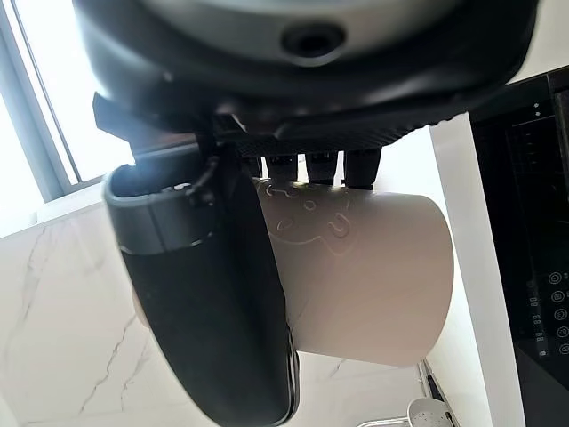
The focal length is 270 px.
For my depth test, please say which of the spot at (292, 144) and the spot at (511, 392) is the farther object.
The spot at (511, 392)

What's the range from the camera to the spot at (187, 271)?
6.3 centimetres

Which is farther from the spot the photo was taken from, the spot at (356, 241) or the spot at (346, 78)?
The spot at (356, 241)

How far away from the viewer does the spot at (365, 322) sit?
10.4 centimetres

